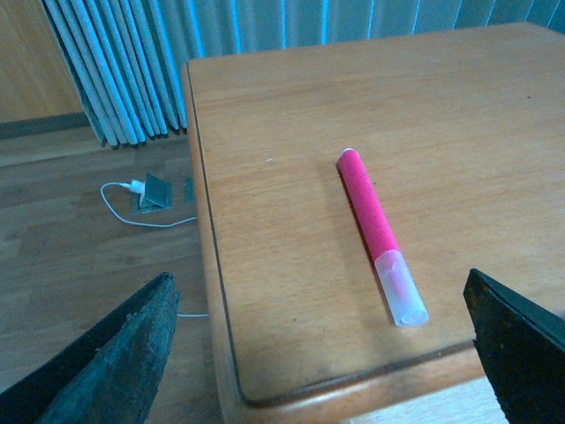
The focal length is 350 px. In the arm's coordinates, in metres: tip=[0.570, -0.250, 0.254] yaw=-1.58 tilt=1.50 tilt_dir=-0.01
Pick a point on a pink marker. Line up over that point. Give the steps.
Pink marker: at (380, 234)
Spot straight below the gripper: (306, 423)
Offset right in the image: about 0.045 m
Offset up in the image: about 0.085 m
Image right, in the arm's axes = (cos(yaw), sin(yaw)) = (cos(-1.58), sin(-1.58)) = (-0.009, -1.000)
Image up, in the arm's axes = (-sin(yaw), cos(yaw)) = (1.000, -0.009)
Move = offset right * image right + offset up * image up = 0.045 * (-0.009, -1.000) + 0.085 * (1.000, -0.009) = (0.085, -0.046) m
Target = tip + move = (0.570, -0.250) + (0.085, -0.046) = (0.655, -0.296) m
Distance to move = sqrt(0.085^2 + (-0.046)^2) = 0.097 m
Lined up before the move (within 0.02 m)? 0.097 >= 0.02, so no
